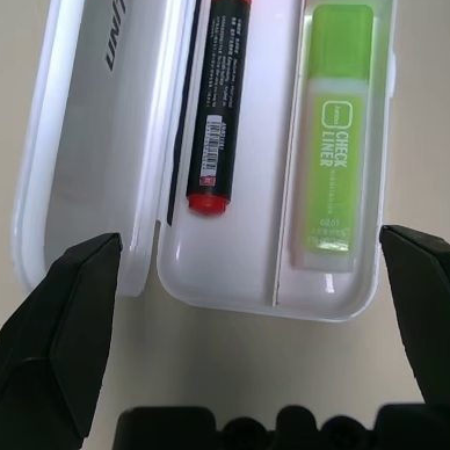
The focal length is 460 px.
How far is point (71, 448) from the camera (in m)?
0.090
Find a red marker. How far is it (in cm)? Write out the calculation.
Position in the image: (220, 88)
Edges: (201, 79), (242, 83)
Apparent span = √((242 - 201)² + (83 - 79)²) = 41 px
Real span ≈ 1.7 cm
Distance = focal length × real span / apparent span = 460 × 1.7 / 41 = 19.1 cm
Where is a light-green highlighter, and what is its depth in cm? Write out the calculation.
Position in the image: (339, 64)
Edges: (324, 270), (342, 4)
Apparent span = √((342 - 324)² + (270 - 4)²) = 267 px
Real span ≈ 11.3 cm
Distance = focal length × real span / apparent span = 460 × 11.3 / 267 = 19.5 cm
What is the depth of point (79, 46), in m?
0.111
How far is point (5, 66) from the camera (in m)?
0.220
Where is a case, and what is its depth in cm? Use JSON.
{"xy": [104, 168], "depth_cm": 14.6}
